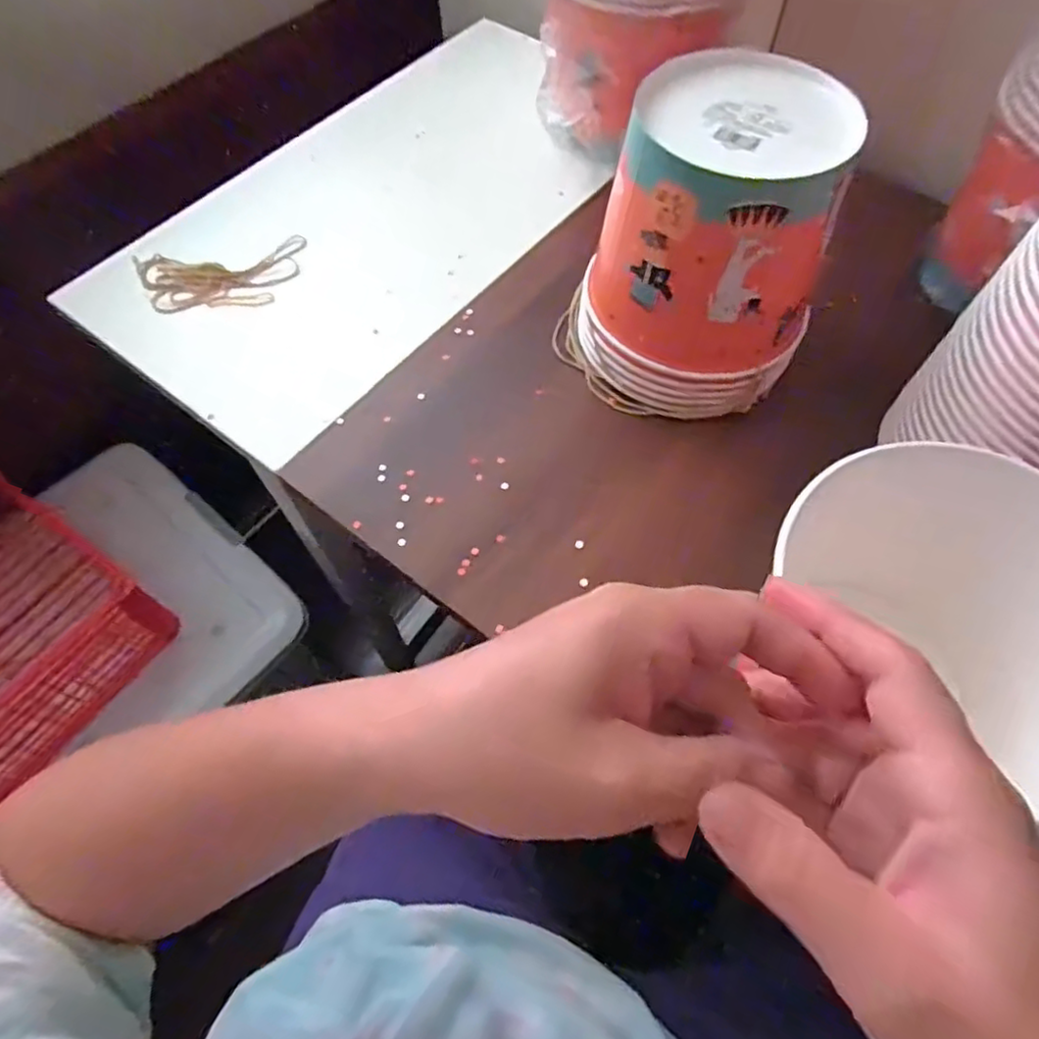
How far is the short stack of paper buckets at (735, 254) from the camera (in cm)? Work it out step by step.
Opposite edges: (769, 54), (660, 416)
Physical size ≈ 25.5 cm
Size in the image = √((769 − 660)² + (416 − 54)²) = 378 px
Focal length ≈ 650 px
Depth = focal length × physical size ÷ size in the image = 650 × 25.5 ÷ 378 = 43.8 cm
